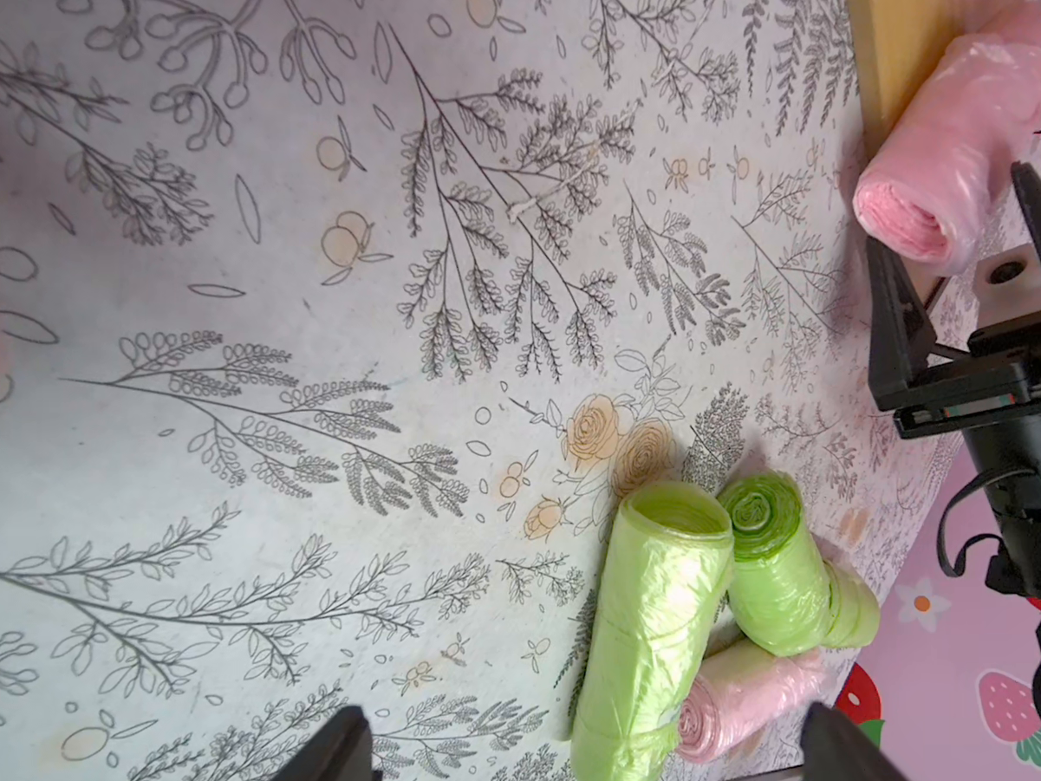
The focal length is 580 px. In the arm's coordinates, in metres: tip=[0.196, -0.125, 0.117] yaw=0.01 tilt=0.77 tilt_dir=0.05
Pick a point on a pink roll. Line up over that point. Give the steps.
Pink roll: pixel (964, 101)
Going straight down, the gripper lands at: (337, 467)
Offset right in the image ≈ 0.288 m
Offset up in the image ≈ 0.087 m
Image right, in the arm's axes = (cos(yaw), sin(yaw)) = (cos(0.01), sin(0.01)) = (1.000, 0.010)
Image up, in the arm's axes = (-sin(yaw), cos(yaw)) = (-0.010, 1.000)
Move = offset right × image right + offset up × image up = 0.288 × (1.000, 0.010) + 0.087 × (-0.010, 1.000) = (0.287, 0.090) m
Goal = tip + move = (0.196, -0.125) + (0.287, 0.090) = (0.483, -0.035) m
Length of the move = √(0.287² + 0.090²) = 0.301 m
Lined up before moving (within 0.02 m)? 0.301 ≥ 0.02, so no
